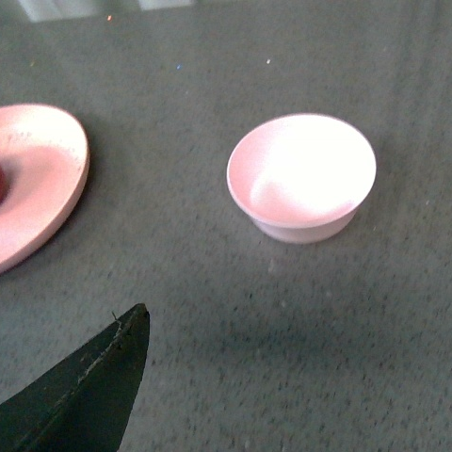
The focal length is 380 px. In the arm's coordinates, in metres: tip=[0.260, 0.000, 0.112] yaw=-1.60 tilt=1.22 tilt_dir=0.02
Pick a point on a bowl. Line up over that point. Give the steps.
Bowl: at (301, 171)
Where the gripper would land: (317, 439)
Gap right in the picture: about 0.000 m
Gap up in the picture: about 0.224 m
Picture right, in the arm's axes = (cos(yaw), sin(yaw)) = (cos(-1.60), sin(-1.60)) = (-0.029, -1.000)
Picture up, in the arm's axes = (-sin(yaw), cos(yaw)) = (1.000, -0.029)
Move = gap right * picture right + gap up * picture up = 0.000 * (-0.029, -1.000) + 0.224 * (1.000, -0.029) = (0.224, -0.006) m
Goal = tip + move = (0.260, 0.000) + (0.224, -0.006) = (0.484, -0.006) m
Distance to move = sqrt(0.224^2 + (-0.006)^2) = 0.224 m
Already lined up (within 0.02 m)? 0.224 >= 0.02, so no
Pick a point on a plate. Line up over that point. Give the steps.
Plate: at (38, 141)
Where the gripper would land: (317, 439)
Gap right in the picture: about -0.294 m
Gap up in the picture: about 0.298 m
Picture right, in the arm's axes = (cos(yaw), sin(yaw)) = (cos(-1.60), sin(-1.60)) = (-0.029, -1.000)
Picture up, in the arm's axes = (-sin(yaw), cos(yaw)) = (1.000, -0.029)
Move = gap right * picture right + gap up * picture up = -0.294 * (-0.029, -1.000) + 0.298 * (1.000, -0.029) = (0.307, 0.285) m
Goal = tip + move = (0.260, 0.000) + (0.307, 0.285) = (0.567, 0.285) m
Distance to move = sqrt(0.307^2 + 0.285^2) = 0.419 m
Already lined up (within 0.02 m)? 0.419 >= 0.02, so no
